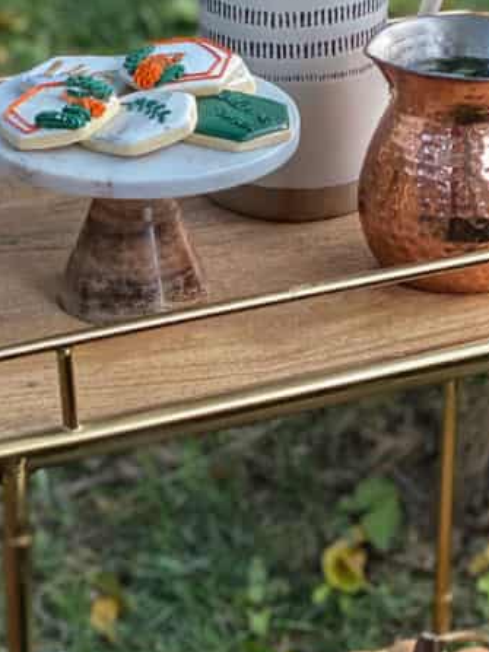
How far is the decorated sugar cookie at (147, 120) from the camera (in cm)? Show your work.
Endpoints: (83, 143), (198, 114)
Real size ~ 7.7 cm
Apparent size = sqrt((198 - 83)**2 + (143 - 114)**2) = 119 px
Focal length ~ 1840 px
Distance = focal length * real size / apparent size = 1840 * 7.7 / 119 = 119.1 cm
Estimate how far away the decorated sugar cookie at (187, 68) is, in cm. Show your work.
Endpoints: (121, 72), (250, 72)
Real size ~ 8.9 cm
Apparent size = 250 - 121 = 129 px
Distance = focal length * real size / apparent size = 1840 * 8.9 / 129 = 126.9 cm
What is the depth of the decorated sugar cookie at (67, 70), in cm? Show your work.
Endpoints: (23, 73), (120, 75)
Real size ~ 6.9 cm
Apparent size = sqrt((120 - 23)**2 + (75 - 73)**2) = 97 px
Distance = focal length * real size / apparent size = 1840 * 6.9 / 97 = 130.9 cm
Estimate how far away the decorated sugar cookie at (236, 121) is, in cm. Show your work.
Endpoints: (196, 116), (291, 128)
Real size ~ 6.3 cm
Apparent size = sqrt((291 - 196)**2 + (128 - 116)**2) = 96 px
Distance = focal length * real size / apparent size = 1840 * 6.3 / 96 = 120.8 cm
